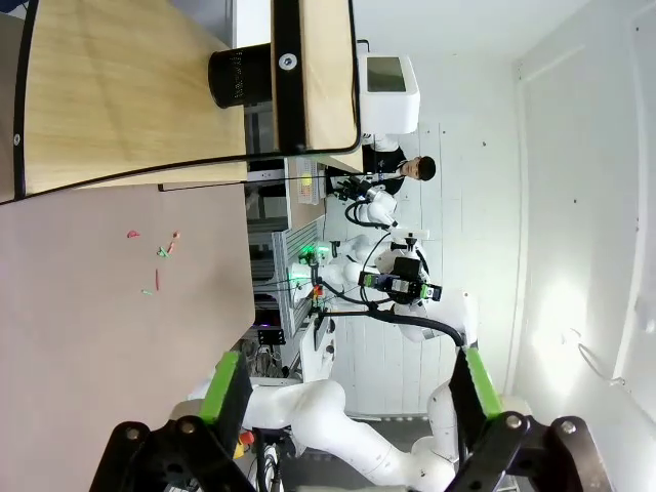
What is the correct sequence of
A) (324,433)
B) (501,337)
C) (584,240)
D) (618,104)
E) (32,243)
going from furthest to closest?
(501,337)
(584,240)
(618,104)
(324,433)
(32,243)

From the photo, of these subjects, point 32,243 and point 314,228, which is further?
point 314,228

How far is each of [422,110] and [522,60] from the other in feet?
3.54

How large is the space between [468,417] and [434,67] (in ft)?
11.74

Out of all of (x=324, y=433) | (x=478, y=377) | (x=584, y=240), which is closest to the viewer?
(x=478, y=377)

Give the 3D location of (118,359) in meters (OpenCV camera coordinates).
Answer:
(-0.297, 0.153, 0.455)

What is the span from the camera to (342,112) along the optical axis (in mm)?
139

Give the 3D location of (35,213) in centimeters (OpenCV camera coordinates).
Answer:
(-32.4, -4.2, 32.1)

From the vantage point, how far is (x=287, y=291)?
6.430ft

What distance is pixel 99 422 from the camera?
39.4cm

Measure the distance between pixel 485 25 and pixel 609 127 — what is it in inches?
47.96

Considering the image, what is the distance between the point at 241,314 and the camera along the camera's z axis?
0.93 meters

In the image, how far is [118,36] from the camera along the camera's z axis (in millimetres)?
241

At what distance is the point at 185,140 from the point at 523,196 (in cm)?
345.3

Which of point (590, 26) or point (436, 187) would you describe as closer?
point (590, 26)

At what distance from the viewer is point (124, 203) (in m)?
0.49

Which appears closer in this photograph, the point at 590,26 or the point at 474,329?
the point at 474,329

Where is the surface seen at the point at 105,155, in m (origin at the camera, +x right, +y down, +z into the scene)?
(-0.173, -0.075, 0.247)

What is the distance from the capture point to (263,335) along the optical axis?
2065mm

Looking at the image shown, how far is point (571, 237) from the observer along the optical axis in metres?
2.35

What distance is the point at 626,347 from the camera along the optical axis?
64.57 inches

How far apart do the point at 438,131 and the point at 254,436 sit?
9.964 ft

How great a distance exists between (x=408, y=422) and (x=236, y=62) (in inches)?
169.55
